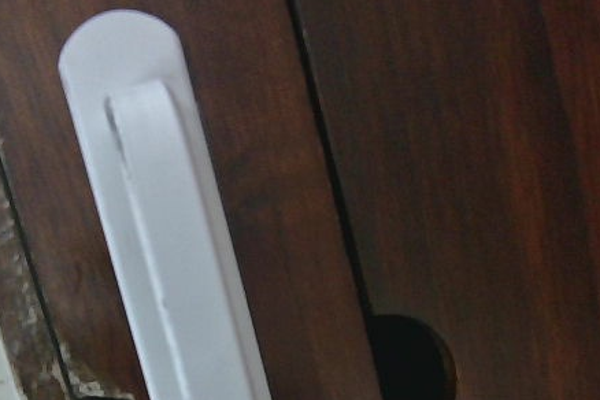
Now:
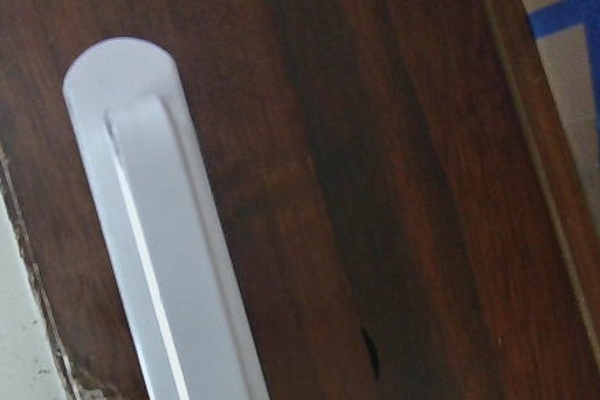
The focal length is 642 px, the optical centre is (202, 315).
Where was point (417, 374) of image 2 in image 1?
[502, 399]
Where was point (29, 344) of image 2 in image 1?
out of view
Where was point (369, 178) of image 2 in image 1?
[460, 127]
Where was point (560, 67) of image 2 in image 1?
out of view
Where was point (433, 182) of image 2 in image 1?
[548, 137]
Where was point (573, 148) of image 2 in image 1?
out of view
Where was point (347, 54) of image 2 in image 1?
out of view
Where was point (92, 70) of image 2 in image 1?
moved
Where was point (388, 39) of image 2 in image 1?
out of view
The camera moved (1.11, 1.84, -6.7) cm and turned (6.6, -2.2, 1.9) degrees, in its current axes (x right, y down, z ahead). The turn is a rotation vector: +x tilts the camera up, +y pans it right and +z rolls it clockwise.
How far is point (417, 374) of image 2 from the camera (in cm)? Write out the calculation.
In image 1: (502, 399)
Lens distortion: small
Without the rotation = (502, 399) rotated by (-6.6, 2.2, -1.9) degrees = (544, 467)
Parallax in x = 544 - 417 = 127 px
Pixels from centre = 544 - 202 = 342 px
Depth = (focal length * move right - pixels from centre * move ahead) / parallax = (642 * 1.11 - 342 * (-6.7)) / 127 = (712.62 - (-2291.4)) / 127 = 3004.02 / 127 = 23.7 cm
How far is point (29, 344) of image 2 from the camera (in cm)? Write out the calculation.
In image 1: out of view, so can't triangulate
Estimated depth ~ 23.6 cm
